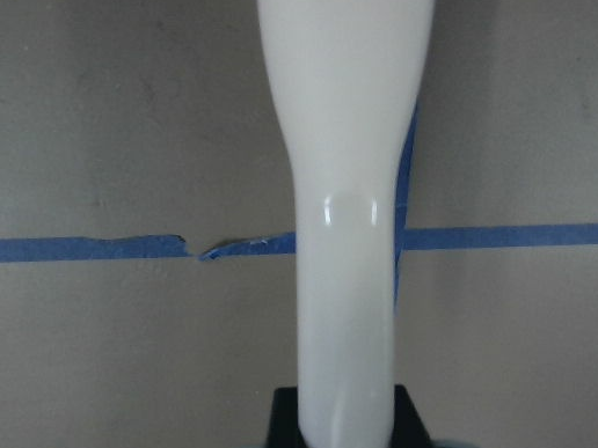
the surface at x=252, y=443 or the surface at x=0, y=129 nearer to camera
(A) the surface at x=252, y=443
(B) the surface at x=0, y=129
(B)

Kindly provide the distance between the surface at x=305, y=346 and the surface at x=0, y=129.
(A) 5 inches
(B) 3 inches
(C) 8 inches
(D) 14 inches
(A)

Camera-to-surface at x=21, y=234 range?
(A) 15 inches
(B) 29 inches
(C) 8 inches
(C)

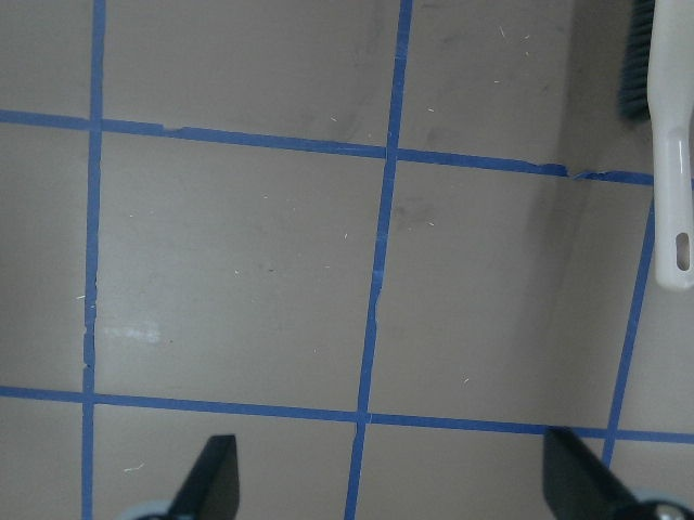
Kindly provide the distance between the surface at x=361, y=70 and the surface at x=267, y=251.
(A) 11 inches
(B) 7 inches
(B)

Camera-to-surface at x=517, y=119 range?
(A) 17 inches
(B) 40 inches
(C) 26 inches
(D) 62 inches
(A)

